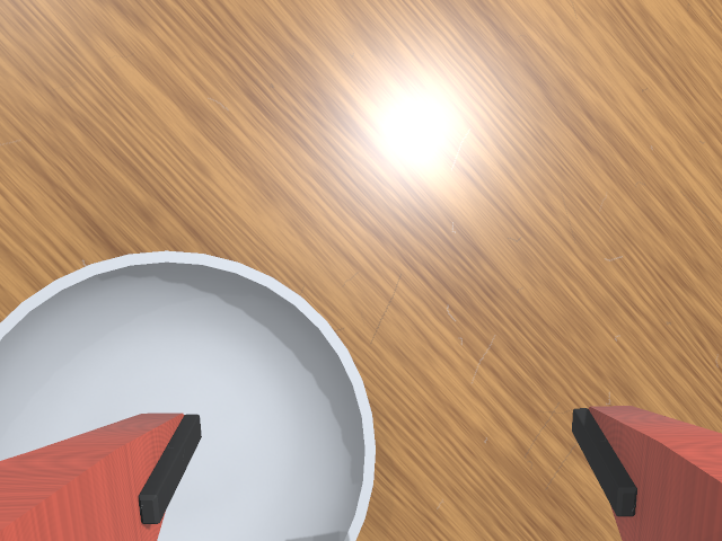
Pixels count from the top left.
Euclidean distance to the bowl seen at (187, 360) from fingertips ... 4.9 in
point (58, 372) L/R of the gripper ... left
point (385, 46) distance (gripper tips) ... 6.3 in
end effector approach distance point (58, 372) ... 3.6 in
